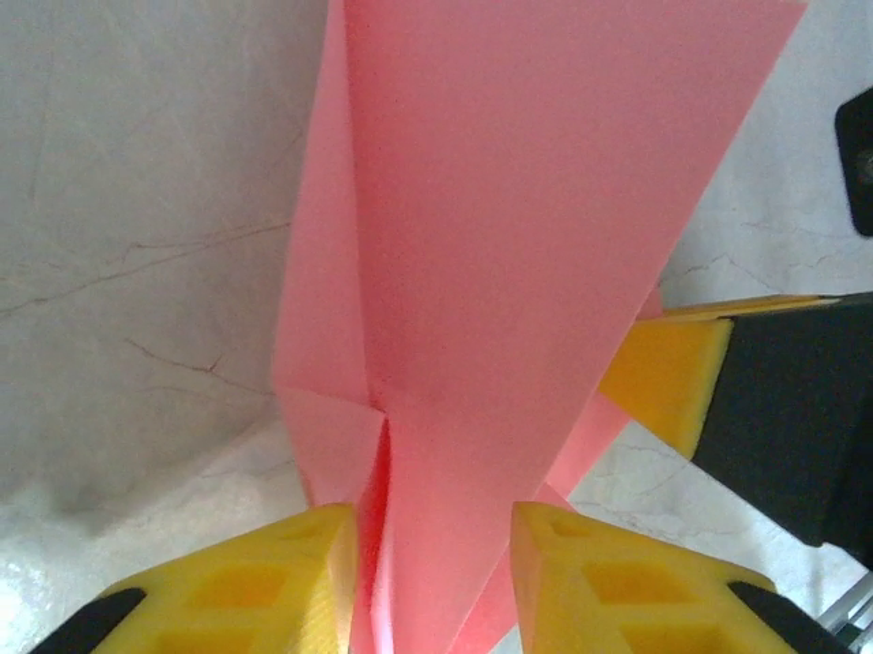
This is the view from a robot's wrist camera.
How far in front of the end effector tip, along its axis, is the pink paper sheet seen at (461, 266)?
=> 0.041 metres
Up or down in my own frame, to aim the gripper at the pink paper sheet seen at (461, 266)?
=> Up
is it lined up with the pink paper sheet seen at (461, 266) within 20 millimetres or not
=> No
